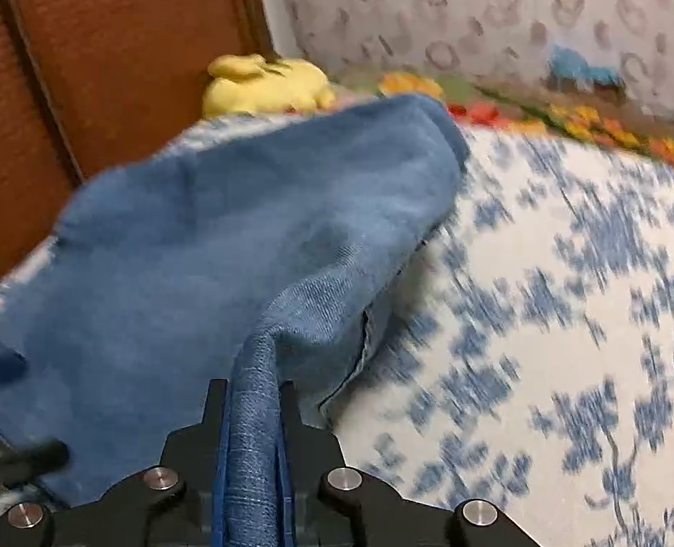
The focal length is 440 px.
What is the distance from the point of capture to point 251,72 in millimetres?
1035

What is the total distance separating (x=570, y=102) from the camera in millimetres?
1206

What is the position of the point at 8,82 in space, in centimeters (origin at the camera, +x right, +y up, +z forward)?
(-58.6, 36.9, 59.7)

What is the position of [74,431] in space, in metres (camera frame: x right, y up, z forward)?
(-0.133, -0.084, 0.190)

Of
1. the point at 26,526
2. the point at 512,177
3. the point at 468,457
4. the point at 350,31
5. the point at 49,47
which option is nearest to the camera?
the point at 26,526

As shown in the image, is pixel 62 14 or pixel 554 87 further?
pixel 554 87

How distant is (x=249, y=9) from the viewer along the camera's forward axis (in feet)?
3.778

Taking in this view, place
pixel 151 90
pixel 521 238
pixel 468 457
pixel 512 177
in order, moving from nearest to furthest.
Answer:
pixel 468 457, pixel 521 238, pixel 512 177, pixel 151 90

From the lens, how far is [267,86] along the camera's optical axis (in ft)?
3.446

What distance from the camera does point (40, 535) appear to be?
54 millimetres

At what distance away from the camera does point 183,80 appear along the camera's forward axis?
997mm

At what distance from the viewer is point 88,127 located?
2.536ft

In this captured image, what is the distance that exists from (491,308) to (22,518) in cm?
25.4

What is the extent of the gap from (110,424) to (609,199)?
417 mm

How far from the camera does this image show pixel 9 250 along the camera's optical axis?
0.677m

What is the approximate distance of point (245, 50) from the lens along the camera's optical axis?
119.7cm

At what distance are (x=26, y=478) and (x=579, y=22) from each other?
218.1 centimetres

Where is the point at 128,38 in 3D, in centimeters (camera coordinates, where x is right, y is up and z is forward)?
(-43.9, 53.9, 81.1)

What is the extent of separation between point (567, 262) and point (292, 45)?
221.8cm

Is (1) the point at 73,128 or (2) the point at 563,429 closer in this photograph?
(2) the point at 563,429

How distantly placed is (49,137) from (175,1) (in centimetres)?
49.0

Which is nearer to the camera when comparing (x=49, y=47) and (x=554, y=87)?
(x=49, y=47)

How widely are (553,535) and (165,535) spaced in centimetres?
17.3
